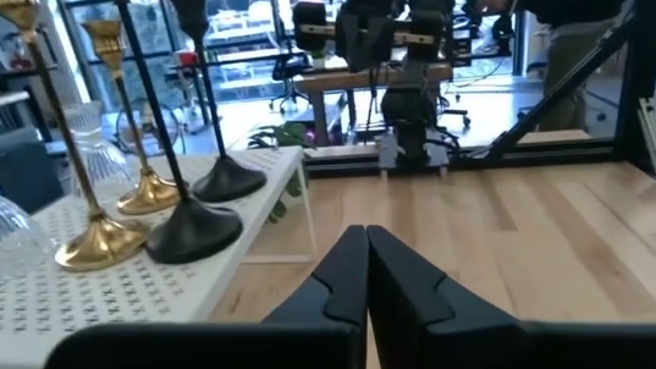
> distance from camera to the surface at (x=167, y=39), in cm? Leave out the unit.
452.8
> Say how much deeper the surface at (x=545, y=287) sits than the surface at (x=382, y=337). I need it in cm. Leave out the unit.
33.9
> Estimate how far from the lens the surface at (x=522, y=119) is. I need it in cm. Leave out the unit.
68.5
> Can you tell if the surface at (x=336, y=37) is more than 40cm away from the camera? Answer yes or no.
yes
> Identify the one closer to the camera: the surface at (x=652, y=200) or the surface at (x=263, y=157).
surface at (x=263, y=157)
